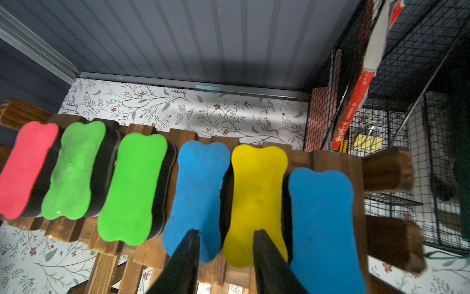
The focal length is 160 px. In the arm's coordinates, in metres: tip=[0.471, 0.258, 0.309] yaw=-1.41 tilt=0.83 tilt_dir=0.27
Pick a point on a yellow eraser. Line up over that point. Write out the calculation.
Yellow eraser: at (257, 190)
Where the gripper would land: (229, 237)
Error right in the image ≈ 0.017 m
Error up in the image ≈ 0.026 m
Image right, in the arm's axes = (cos(yaw), sin(yaw)) = (cos(-1.41), sin(-1.41)) = (0.160, -0.987)
Image up, in the arm's axes = (-sin(yaw), cos(yaw)) = (0.987, 0.160)
Move = error right · image right + error up · image up = 0.017 · (0.160, -0.987) + 0.026 · (0.987, 0.160) = (0.028, -0.013) m
New position = tip + move = (0.471, 0.258) + (0.028, -0.013) = (0.499, 0.245) m
Distance to move = √(0.028² + (-0.013)²) = 0.031 m
Lined up to begin with (within 0.02 m)? 0.031 ≥ 0.02, so no
